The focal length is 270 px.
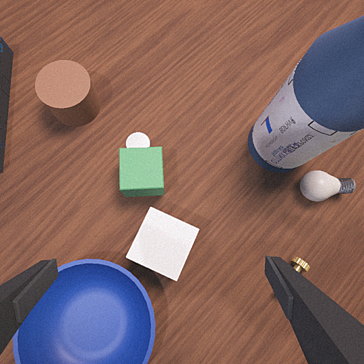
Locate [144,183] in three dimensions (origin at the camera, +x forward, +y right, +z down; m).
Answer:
(0.206, -0.028, 0.001)

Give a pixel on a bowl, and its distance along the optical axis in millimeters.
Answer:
(88, 319), 210 millimeters

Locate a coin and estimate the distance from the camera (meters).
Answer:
(137, 140), 0.246 meters

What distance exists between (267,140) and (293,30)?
15.4 cm

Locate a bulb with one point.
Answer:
(324,185)

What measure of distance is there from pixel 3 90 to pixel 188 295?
234 mm

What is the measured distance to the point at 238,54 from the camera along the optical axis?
273 mm

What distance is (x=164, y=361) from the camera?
21.0cm

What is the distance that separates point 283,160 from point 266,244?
74 millimetres

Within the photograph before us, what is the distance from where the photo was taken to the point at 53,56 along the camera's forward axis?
262mm

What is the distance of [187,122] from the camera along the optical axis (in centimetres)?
25.4

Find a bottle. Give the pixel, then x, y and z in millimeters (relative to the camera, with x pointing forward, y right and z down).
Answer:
[342,85], at (133, 79, -47)

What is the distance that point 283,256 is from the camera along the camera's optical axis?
23.2cm

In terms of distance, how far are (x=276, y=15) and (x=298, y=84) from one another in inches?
7.08

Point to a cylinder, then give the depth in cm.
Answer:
(68, 92), 21.7 cm

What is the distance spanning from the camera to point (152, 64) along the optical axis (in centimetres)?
26.6

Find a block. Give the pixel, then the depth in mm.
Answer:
(162, 243), 192 mm

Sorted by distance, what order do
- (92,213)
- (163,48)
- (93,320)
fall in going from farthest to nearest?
(163,48) → (92,213) → (93,320)

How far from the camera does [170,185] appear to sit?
240mm

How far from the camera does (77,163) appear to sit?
9.46 inches

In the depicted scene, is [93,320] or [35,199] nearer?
[93,320]

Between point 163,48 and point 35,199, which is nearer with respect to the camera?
point 35,199

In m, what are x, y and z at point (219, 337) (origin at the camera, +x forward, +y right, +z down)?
(0.215, 0.030, 0.123)
